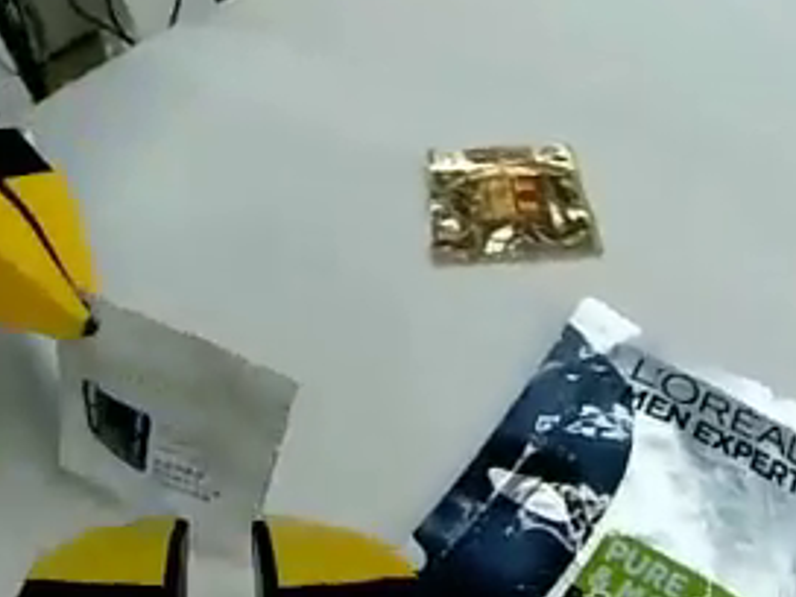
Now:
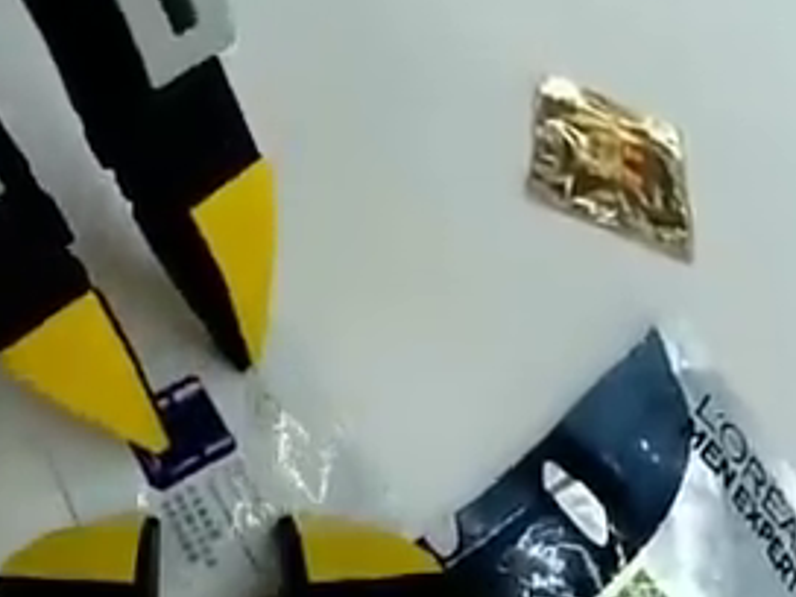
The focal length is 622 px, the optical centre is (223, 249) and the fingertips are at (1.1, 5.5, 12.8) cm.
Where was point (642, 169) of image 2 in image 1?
[536, 195]
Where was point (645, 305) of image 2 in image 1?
[560, 309]
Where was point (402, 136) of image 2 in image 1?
[317, 253]
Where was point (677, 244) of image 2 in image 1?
[583, 244]
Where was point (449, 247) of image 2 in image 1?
[371, 329]
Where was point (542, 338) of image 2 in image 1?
[467, 371]
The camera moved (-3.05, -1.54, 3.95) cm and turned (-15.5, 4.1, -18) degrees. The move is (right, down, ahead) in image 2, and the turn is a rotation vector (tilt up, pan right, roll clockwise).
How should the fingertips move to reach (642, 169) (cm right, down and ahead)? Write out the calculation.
In image 1: (536, 195)
Lens distortion: too large to triangulate
Estimated depth ≈ 18.0 cm
Right of the camera ≈ 14.7 cm
Down from the camera ≈ -2.8 cm
From the fingertips = (right, down, depth) - fingertips = (14.7, -2.8, 18.0) - (1.1, 5.5, 12.8) = (13.6, -8.3, 5.2) cm
Would the fingertips close on that exact spot? no
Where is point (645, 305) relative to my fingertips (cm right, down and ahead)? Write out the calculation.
In image 1: (560, 309)
Lens distortion: too large to triangulate
Estimated depth ≈ 15.0 cm
Right of the camera ≈ 12.3 cm
Down from the camera ≈ 1.7 cm
From the fingertips = (right, down, depth) - fingertips = (12.3, 1.7, 15.0) - (1.1, 5.5, 12.8) = (11.2, -3.8, 2.2) cm
Would the fingertips close on that exact spot? no
